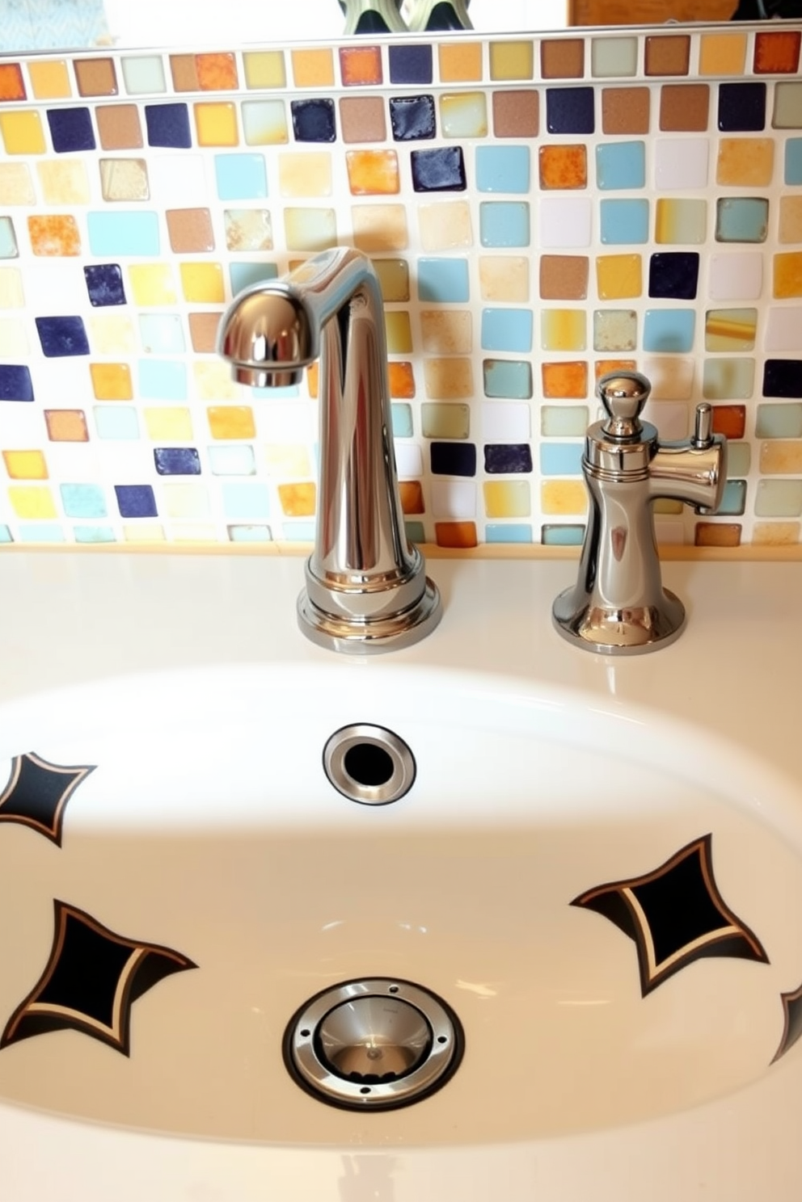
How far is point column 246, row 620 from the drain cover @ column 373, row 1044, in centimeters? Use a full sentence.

Measured in 3D, the distance from point column 246, row 620 to the drain cover @ column 373, row 1044 is 17.9cm.

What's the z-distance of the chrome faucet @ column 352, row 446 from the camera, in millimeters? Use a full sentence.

The range from the camera to the chrome faucet @ column 352, row 446 is 701mm.

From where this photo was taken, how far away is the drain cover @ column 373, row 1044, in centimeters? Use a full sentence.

The drain cover @ column 373, row 1044 is at a depth of 69.5cm.

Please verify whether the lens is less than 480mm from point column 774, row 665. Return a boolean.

False

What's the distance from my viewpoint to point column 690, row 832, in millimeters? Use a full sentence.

From where the picture was taken, point column 690, row 832 is about 672mm away.

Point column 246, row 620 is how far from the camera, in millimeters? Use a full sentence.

The camera sees point column 246, row 620 at a depth of 757mm.

